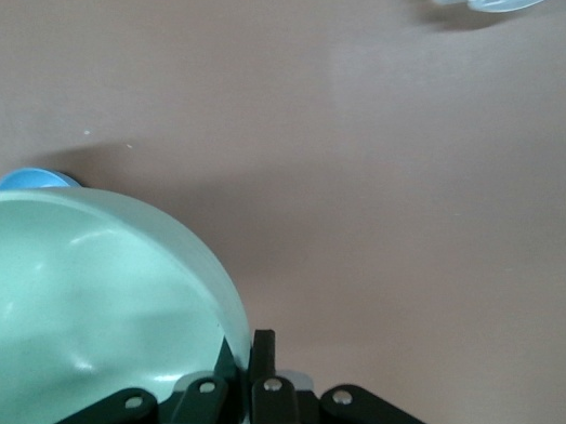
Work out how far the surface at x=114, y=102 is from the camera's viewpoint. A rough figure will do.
50cm

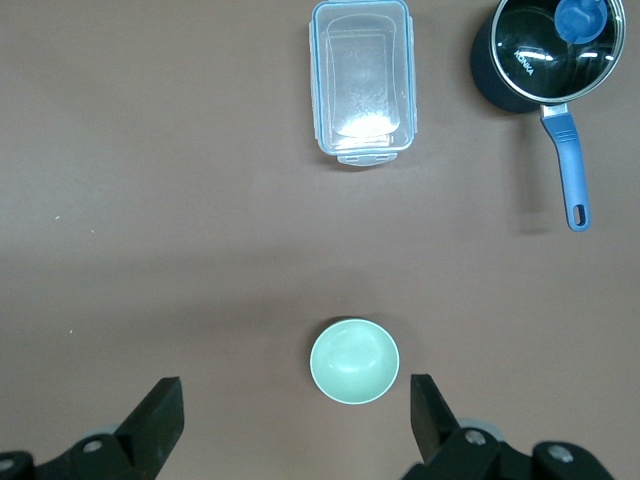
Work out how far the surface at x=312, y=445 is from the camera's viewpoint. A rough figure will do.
65cm

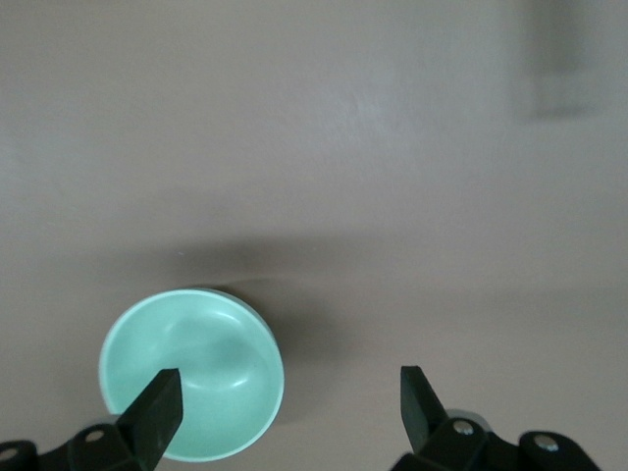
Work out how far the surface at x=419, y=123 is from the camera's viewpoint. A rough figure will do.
29cm

